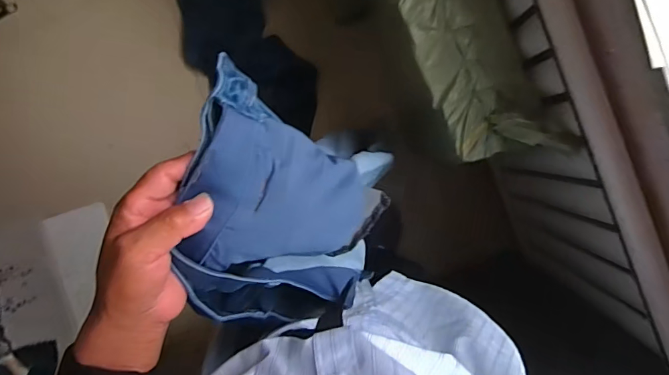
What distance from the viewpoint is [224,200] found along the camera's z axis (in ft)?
1.130

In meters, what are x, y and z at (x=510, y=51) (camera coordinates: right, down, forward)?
(0.314, -0.245, 0.788)

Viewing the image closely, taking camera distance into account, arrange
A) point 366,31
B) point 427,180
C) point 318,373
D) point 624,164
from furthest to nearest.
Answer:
point 427,180
point 366,31
point 624,164
point 318,373

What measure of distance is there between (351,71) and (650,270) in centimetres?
98.3

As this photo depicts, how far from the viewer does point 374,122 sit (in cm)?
143.3

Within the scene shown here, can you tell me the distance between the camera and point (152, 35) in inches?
77.62

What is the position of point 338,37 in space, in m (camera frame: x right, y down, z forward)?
(0.011, -0.479, 1.378)

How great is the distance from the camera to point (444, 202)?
4.794 ft

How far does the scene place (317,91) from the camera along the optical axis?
4.824ft

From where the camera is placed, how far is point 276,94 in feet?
4.378

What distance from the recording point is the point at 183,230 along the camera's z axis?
0.329m

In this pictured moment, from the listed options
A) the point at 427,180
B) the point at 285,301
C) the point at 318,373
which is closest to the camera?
the point at 318,373

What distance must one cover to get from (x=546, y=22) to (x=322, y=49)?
0.861 m

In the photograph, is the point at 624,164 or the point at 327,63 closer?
the point at 624,164

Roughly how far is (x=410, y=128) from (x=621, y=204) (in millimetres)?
812

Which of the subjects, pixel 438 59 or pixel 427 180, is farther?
pixel 427 180

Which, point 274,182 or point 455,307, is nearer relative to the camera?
point 274,182

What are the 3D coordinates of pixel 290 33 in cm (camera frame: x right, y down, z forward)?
(-14.4, -50.9, 141.3)

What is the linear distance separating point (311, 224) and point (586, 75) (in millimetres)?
488

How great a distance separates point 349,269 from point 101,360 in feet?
1.001

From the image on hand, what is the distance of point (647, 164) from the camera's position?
63.7 centimetres

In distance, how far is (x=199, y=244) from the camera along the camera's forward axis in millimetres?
345

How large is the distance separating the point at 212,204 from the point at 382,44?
110.9cm
